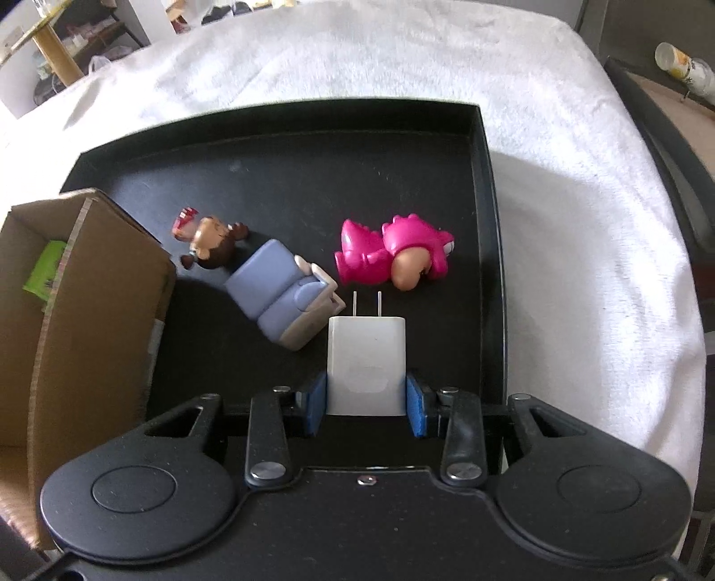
**Question:** I'm trying to figure out how much farther back the point at column 364, row 184 is than the point at column 94, row 220. Any idea?
1: 29.4 centimeters
2: 9.4 centimeters
3: 13.7 centimeters
4: 20.1 centimeters
**Answer:** 2

**Question:** I'm trying to figure out how much farther back the point at column 584, row 258 is than the point at column 304, row 422. Any idea?
1: 5.8 centimeters
2: 9.5 centimeters
**Answer:** 2

**Question:** I'm trying to figure out how much farther back the point at column 204, row 147 is than the point at column 455, row 330. Any idea?
1: 9.1 centimeters
2: 4.5 centimeters
3: 6.4 centimeters
**Answer:** 3

**Question:** From this vantage point, how far off is the point at column 386, row 57?
1: 29.0 centimeters
2: 41.4 centimeters
**Answer:** 1

